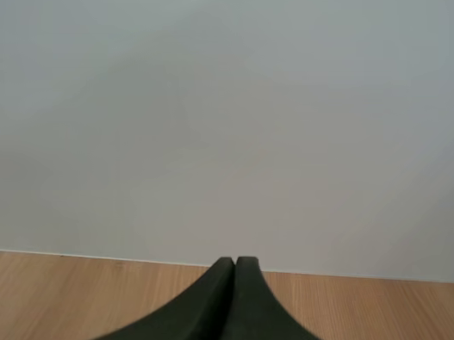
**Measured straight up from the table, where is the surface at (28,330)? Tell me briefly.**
Measured up from the table, the surface at (28,330) is at 0.0 cm.

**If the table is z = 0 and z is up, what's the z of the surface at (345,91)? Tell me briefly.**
Measured up from the table, the surface at (345,91) is at 24.5 cm.

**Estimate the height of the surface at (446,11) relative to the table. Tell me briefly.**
Measured up from the table, the surface at (446,11) is at 32.6 cm.

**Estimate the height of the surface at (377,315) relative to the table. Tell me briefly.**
Relative to the table, the height of the surface at (377,315) is 0.0 cm.

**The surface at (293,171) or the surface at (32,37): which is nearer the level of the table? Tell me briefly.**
The one that's lower is the surface at (293,171).

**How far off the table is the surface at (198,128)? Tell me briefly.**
Measured up from the table, the surface at (198,128) is at 18.9 cm.

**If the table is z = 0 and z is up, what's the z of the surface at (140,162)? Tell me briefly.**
The surface at (140,162) is 14.3 cm above the table.

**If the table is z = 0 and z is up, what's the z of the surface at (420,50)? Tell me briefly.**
Measured up from the table, the surface at (420,50) is at 29.2 cm.

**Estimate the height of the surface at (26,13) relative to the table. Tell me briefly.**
Measured up from the table, the surface at (26,13) is at 27.1 cm.

